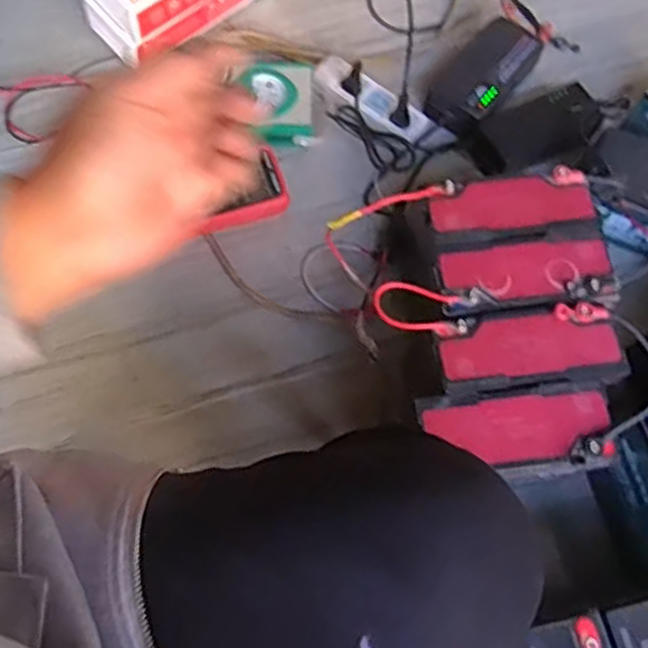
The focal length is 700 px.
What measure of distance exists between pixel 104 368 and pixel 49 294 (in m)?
0.543

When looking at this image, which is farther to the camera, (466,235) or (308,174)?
(308,174)

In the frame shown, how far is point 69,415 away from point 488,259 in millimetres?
497

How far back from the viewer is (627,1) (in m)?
1.067

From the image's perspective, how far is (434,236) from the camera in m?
0.747

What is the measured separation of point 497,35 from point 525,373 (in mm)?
512

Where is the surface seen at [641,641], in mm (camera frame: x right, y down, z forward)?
(258, 258, 622)

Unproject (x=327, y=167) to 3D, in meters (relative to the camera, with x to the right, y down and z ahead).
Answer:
(0.005, -0.205, 0.911)

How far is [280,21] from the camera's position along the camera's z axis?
39.57 inches

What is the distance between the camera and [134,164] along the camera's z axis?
28.6cm

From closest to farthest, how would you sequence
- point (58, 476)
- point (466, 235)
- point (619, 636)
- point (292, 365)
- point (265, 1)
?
point (58, 476)
point (619, 636)
point (466, 235)
point (292, 365)
point (265, 1)

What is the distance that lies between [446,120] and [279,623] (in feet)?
2.451

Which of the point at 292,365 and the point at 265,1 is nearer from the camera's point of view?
the point at 292,365

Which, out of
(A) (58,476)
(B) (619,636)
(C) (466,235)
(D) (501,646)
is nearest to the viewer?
(D) (501,646)

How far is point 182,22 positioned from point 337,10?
240 millimetres

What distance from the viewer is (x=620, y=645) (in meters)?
0.622

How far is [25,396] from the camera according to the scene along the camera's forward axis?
2.618 feet

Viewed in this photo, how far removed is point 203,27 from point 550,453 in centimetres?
72.2

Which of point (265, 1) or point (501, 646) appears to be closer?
point (501, 646)

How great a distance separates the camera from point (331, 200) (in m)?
0.897

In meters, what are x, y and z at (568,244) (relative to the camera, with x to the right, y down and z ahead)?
(0.249, -0.083, 0.742)

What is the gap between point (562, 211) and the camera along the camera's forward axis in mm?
754

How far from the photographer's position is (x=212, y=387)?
83.0 centimetres
